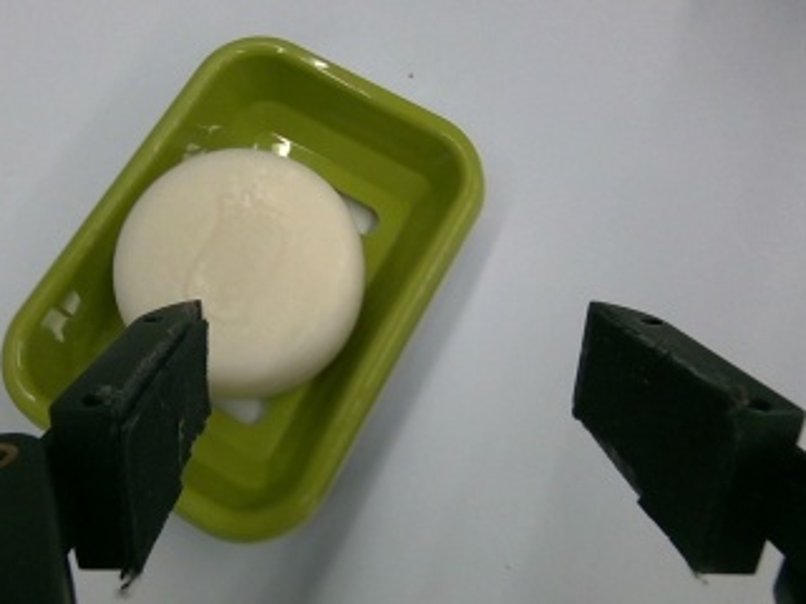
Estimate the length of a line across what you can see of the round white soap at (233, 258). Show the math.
Actual size ≈ 6.6 cm
Endpoints: (149, 186), (339, 348)
Size in pixels = sqrt((339 - 149)^2 + (348 - 186)^2) = 250 px
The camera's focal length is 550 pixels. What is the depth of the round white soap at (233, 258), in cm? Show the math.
Distance from the camera = focal length * actual size / size in pixels = 550 * 6.6 / 250 = 14.5 cm
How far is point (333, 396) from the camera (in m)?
0.15
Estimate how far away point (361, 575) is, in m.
0.16
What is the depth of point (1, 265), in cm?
18.7
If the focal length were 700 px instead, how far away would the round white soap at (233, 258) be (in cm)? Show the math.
Distance from the camera = focal length * actual size / size in pixels = 700 * 6.6 / 250 = 18.5 cm
